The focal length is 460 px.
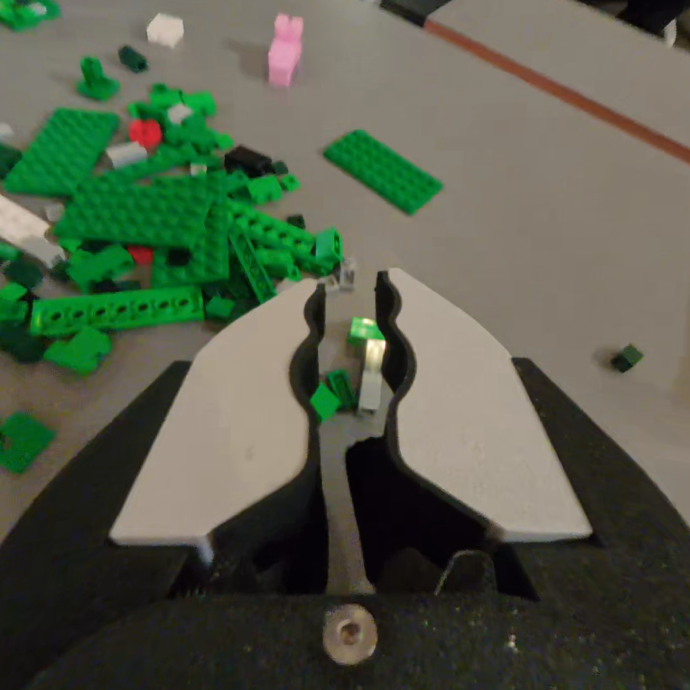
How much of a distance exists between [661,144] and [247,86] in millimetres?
292

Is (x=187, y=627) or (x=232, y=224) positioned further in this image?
(x=232, y=224)

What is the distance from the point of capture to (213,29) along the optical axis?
0.307m

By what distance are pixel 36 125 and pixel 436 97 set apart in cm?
24.1

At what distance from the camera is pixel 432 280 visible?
228 millimetres

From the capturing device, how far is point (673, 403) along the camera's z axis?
0.698 feet

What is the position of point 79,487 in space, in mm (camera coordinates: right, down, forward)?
(-40, 21, 72)

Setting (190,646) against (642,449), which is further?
(642,449)

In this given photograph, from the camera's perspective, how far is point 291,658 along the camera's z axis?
5.0 cm

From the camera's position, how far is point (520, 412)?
0.271 feet

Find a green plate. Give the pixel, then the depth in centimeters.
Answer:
(382, 171), 25.5 centimeters

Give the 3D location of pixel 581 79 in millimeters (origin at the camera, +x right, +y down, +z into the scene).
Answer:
(188, -212, 346)

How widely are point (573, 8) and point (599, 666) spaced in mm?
536

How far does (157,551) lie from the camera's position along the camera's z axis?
0.212 feet

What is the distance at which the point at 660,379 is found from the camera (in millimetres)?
218

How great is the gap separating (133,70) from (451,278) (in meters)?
0.230

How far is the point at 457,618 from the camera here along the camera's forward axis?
0.053 m
